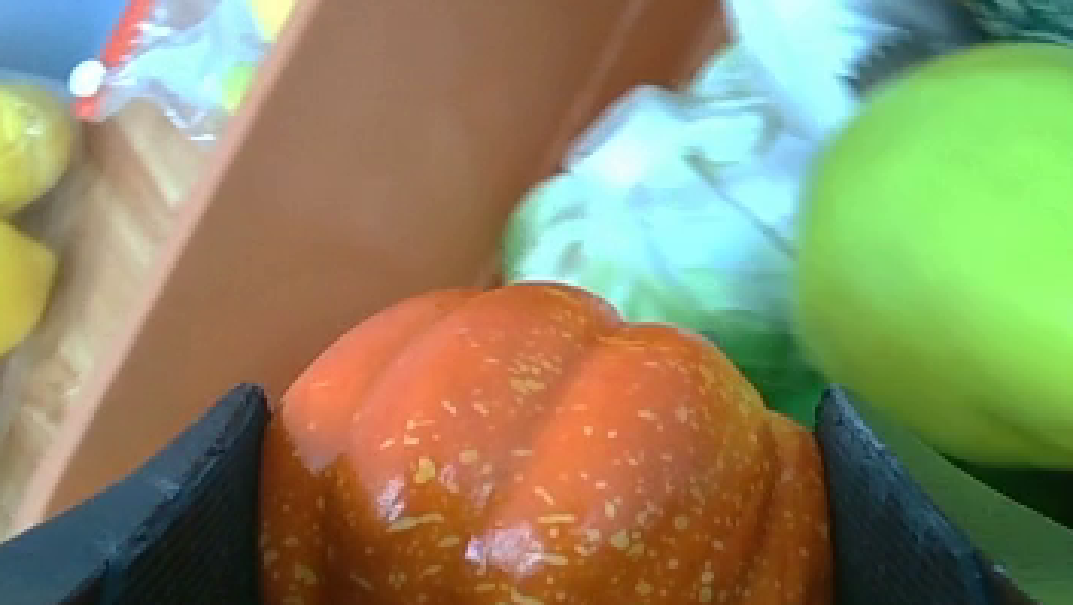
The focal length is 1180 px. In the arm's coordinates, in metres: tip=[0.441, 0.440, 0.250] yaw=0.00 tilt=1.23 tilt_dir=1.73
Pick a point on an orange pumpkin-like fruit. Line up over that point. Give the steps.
Orange pumpkin-like fruit: at (551, 533)
Where the gripper would land: (558, 417)
Error right in the image ≈ 0.017 m
Error up in the image ≈ -0.018 m
Image right, in the arm's axes = (cos(yaw), sin(yaw)) = (cos(0.00), sin(0.00)) = (1.000, 0.000)
Image up, in the arm's axes = (-sin(yaw), cos(yaw)) = (0.000, 1.000)
Move = error right × image right + error up × image up = 0.017 × (1.000, 0.000) + (-0.018) × (0.000, 1.000) = (0.017, -0.018) m
New position = tip + move = (0.441, 0.440) + (0.017, -0.018) = (0.458, 0.422) m
Distance to move = √(0.017² + (-0.018)²) = 0.025 m
Lined up before moving (within 0.02 m)? 0.025 ≥ 0.02, so no
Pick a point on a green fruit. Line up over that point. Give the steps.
Green fruit: at (1050, 232)
Where the gripper would land: (558, 417)
Error right in the image ≈ 0.059 m
Error up in the image ≈ 0.026 m
Image right, in the arm's axes = (cos(yaw), sin(yaw)) = (cos(0.00), sin(0.00)) = (1.000, 0.000)
Image up, in the arm's axes = (-sin(yaw), cos(yaw)) = (0.000, 1.000)
Move = error right × image right + error up × image up = 0.059 × (1.000, 0.000) + 0.026 × (0.000, 1.000) = (0.059, 0.026) m
New position = tip + move = (0.441, 0.440) + (0.059, 0.026) = (0.500, 0.466) m
Distance to move = √(0.059² + 0.026²) = 0.064 m
Lined up before moving (within 0.02 m)? 0.064 ≥ 0.02, so no
